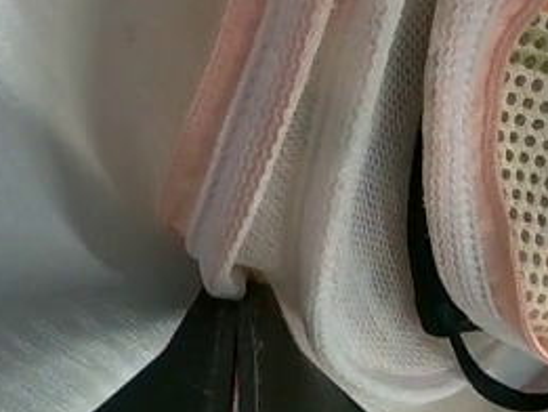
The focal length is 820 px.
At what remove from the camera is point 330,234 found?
5.25 inches

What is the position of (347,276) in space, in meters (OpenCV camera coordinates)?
(0.013, 0.012, 0.145)

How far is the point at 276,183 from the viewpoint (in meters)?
0.129

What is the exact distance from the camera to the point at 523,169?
0.138 m

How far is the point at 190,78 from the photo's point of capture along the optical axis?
122 mm

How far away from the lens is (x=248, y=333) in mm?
117

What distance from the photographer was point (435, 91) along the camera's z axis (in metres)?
0.127

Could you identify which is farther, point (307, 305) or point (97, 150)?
point (307, 305)

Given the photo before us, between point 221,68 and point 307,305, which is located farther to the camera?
point 307,305

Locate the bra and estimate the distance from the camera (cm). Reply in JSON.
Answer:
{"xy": [456, 326], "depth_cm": 16.3}

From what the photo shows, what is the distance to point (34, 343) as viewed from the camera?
123mm

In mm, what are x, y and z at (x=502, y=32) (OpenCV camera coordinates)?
(34, -26, 123)

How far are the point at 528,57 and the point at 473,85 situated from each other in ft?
0.036

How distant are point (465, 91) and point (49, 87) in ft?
0.203

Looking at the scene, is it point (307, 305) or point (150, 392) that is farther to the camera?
point (307, 305)

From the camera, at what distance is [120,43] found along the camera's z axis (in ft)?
0.364
